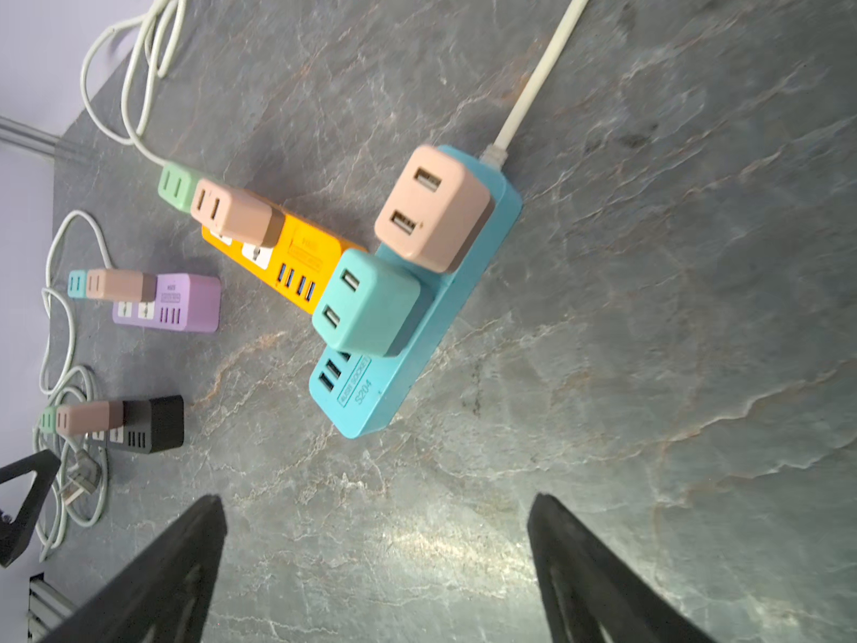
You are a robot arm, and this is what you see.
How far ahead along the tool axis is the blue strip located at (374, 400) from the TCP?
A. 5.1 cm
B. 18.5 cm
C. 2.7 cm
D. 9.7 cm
D
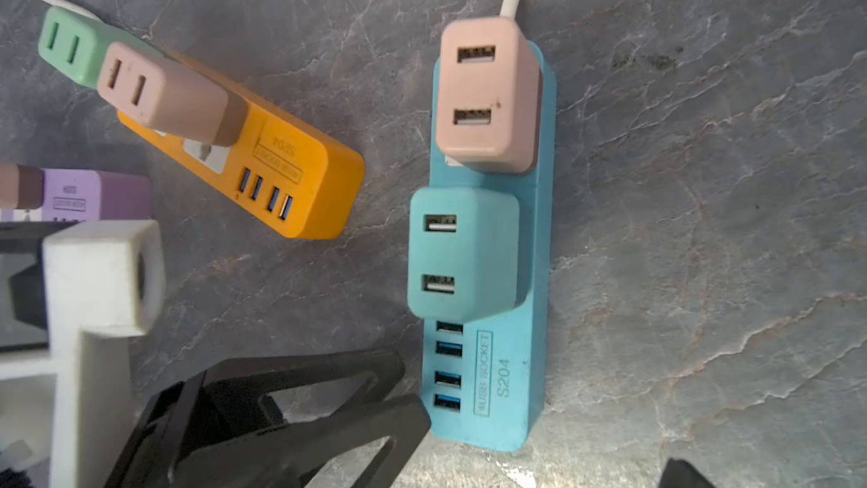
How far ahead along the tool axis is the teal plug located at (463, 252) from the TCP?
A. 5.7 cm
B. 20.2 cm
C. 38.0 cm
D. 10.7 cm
A
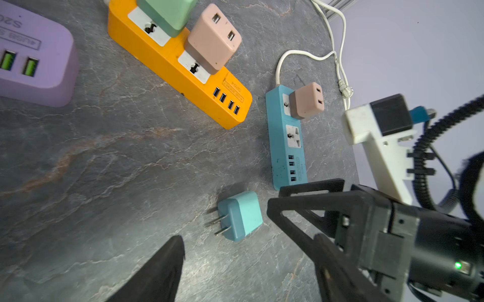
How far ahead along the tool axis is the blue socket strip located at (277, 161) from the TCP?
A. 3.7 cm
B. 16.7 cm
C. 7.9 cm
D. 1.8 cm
B
